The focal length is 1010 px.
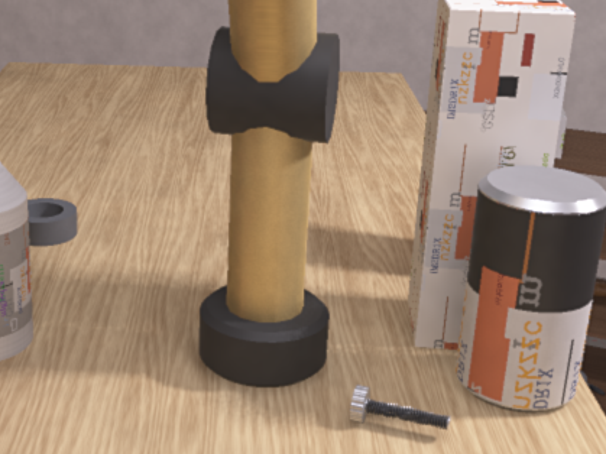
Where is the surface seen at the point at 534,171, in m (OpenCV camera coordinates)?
(0.125, -0.031, 0.568)

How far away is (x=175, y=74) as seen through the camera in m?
1.249

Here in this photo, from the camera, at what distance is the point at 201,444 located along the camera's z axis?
51.7cm

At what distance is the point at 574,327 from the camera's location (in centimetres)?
55.2

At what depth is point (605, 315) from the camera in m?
1.810

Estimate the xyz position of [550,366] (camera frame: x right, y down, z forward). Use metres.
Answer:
(0.130, 0.074, 0.554)

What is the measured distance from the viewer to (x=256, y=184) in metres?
0.542

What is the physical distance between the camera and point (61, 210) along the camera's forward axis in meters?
0.764

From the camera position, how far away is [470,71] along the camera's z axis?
56.4cm

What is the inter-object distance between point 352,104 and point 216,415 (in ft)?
2.169

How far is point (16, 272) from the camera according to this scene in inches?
22.48

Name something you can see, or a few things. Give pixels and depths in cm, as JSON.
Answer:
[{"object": "can", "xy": [530, 287], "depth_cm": 53.7}, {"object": "bolt", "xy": [389, 411], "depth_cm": 53.9}, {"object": "box", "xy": [480, 132], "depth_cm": 57.7}]
